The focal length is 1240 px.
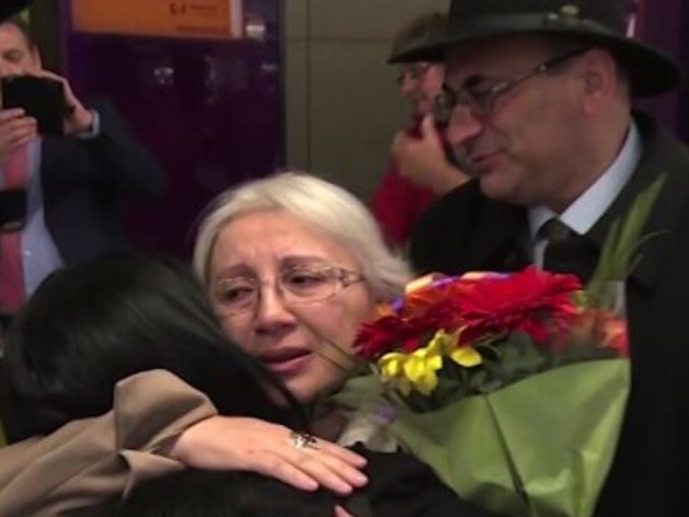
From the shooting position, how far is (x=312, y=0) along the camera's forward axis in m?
4.03

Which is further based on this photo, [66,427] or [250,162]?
[250,162]

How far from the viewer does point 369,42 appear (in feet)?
13.5

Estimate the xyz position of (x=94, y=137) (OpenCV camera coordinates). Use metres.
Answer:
(-0.64, -0.31, 3.19)

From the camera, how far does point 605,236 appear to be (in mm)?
1842

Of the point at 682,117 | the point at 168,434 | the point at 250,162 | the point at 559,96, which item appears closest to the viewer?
the point at 168,434

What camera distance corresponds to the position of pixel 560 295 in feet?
4.61

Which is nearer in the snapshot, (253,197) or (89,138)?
(253,197)

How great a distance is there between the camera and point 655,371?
5.75ft

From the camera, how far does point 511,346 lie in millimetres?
1430

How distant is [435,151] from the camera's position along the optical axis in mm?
2915

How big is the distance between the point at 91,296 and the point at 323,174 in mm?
2660

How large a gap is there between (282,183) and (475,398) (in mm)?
698

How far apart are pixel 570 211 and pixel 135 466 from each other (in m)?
0.89

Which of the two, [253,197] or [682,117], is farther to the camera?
[682,117]

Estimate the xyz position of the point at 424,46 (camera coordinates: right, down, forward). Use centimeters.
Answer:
(13, -34, 201)

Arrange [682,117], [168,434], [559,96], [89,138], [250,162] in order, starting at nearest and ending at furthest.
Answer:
[168,434], [559,96], [89,138], [250,162], [682,117]

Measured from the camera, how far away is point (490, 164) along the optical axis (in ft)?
6.45

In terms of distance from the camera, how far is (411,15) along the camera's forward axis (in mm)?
4126

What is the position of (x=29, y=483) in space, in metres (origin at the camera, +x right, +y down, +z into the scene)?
(-0.34, 0.24, 1.35)

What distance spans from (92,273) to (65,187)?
5.65 ft

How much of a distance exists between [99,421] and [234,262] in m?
0.58

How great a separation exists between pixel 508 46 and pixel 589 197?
27 centimetres
